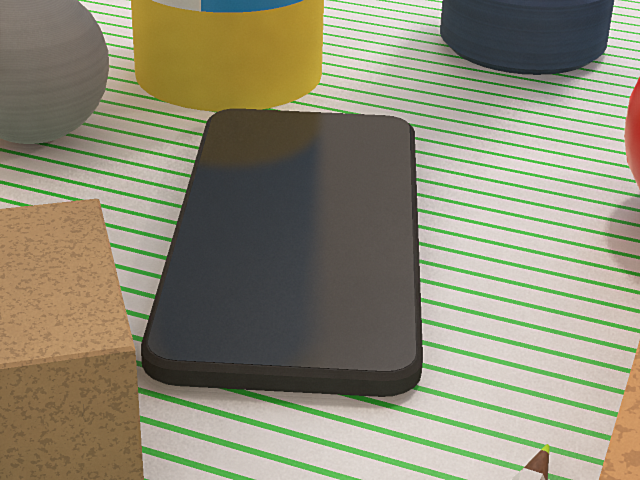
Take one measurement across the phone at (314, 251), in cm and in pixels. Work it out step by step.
Physical size: about 7.5 cm
Edges: (170, 244), (418, 257)
Size in pixels = sqrt((418 - 170)^2 + (257 - 244)^2) = 248 px
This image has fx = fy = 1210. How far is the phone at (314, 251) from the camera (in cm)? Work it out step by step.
Depth = focal length * physical size / size in pixels = 1210 * 7.5 / 248 = 36.6 cm
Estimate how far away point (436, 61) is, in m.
0.51
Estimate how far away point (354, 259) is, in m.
0.36
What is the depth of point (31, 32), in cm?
40.0
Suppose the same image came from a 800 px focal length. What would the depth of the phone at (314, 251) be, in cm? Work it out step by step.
Depth = focal length * physical size / size in pixels = 800 * 7.5 / 248 = 24.2 cm
